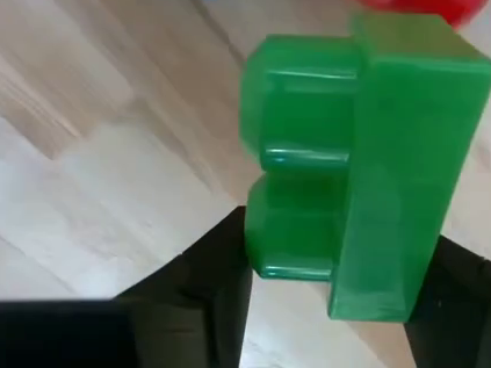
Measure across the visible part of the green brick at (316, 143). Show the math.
Real span: about 4.0 cm
Opposite edges: (239, 116), (453, 191)
Span in pixels = sqrt((453 - 239)^2 + (191 - 116)^2) = 227 px
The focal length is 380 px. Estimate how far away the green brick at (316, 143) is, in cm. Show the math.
Depth = focal length * real span / span in pixels = 380 * 4.0 / 227 = 6.7 cm
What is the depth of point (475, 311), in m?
0.061
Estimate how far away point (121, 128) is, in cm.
12.8
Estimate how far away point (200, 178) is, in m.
0.138
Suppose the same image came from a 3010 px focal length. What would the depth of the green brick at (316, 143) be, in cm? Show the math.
Depth = focal length * real span / span in pixels = 3010 * 4.0 / 227 = 53.0 cm
